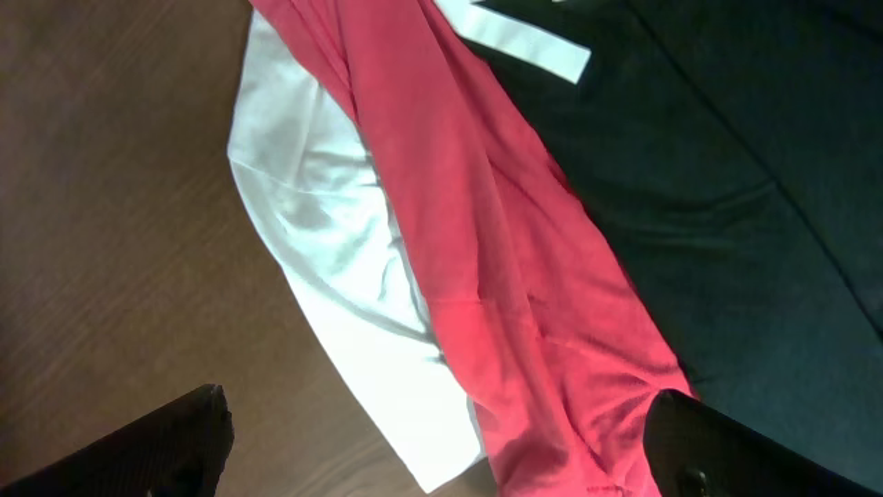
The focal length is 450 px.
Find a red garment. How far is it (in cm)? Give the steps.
Position in the image: (559, 356)
Opposite edges: (413, 268), (567, 190)
Size in the image = √((567 − 413)² + (268 − 190)²) = 173 px
Real size ≈ 8.5 cm
Distance = focal length × real size ÷ size in the image = 450 × 8.5 ÷ 173 = 22.1 cm
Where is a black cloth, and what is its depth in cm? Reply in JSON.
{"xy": [712, 130], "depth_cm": 19.8}
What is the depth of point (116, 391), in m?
0.278
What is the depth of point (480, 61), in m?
0.214
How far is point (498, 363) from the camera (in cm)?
22.7
